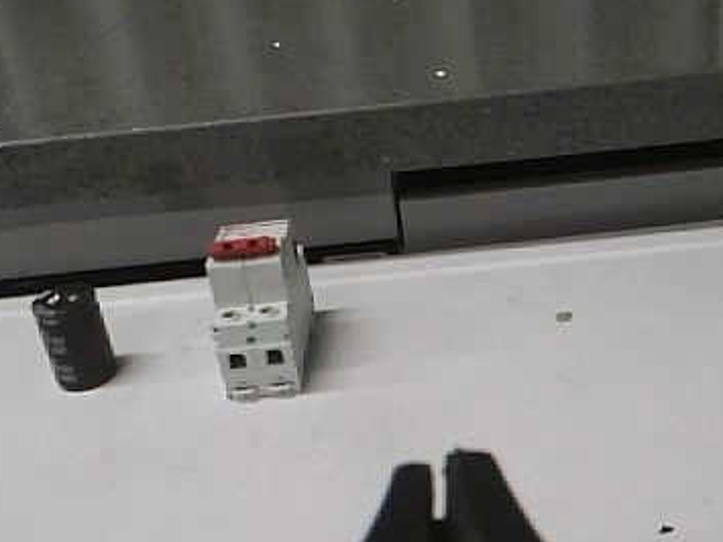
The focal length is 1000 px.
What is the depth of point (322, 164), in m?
0.555
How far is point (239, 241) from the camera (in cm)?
46.8
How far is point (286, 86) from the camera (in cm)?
59.5
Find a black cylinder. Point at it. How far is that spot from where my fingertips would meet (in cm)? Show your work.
Where the fingertips would meet: pixel (461, 536), depth ≈ 11.7 cm
Black cylinder: pixel (68, 314), depth ≈ 48.2 cm
Forward = object depth - fingertip depth = 48.2 - 11.7 = 36.5 cm
Right of the fingertips ≈ -17.9 cm
Down from the fingertips ≈ -0.6 cm
Total distance = √(forward² + right² + down²) = √(36.5² + (-17.9)² + (-0.6)²) = 40.7 cm
